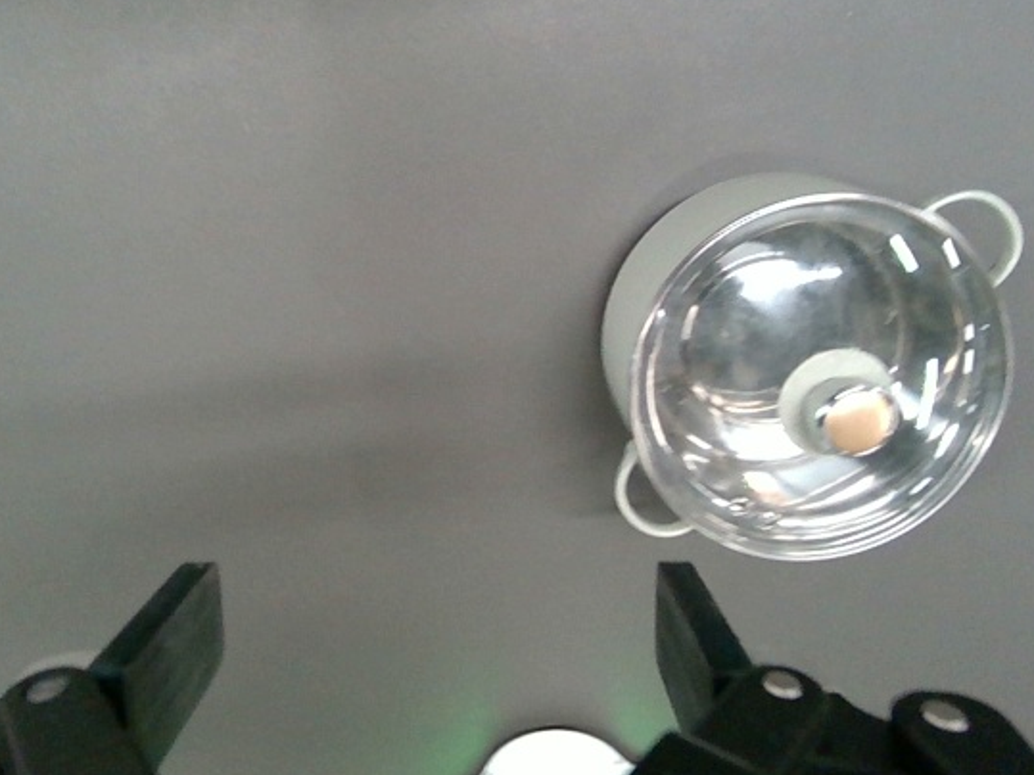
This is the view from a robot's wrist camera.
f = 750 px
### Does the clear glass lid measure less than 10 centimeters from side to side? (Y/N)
N.

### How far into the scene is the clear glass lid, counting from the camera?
Roughly 43.1 centimeters.

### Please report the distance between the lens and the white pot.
Roughly 41.5 centimeters.

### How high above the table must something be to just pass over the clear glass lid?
Roughly 18.2 centimeters.

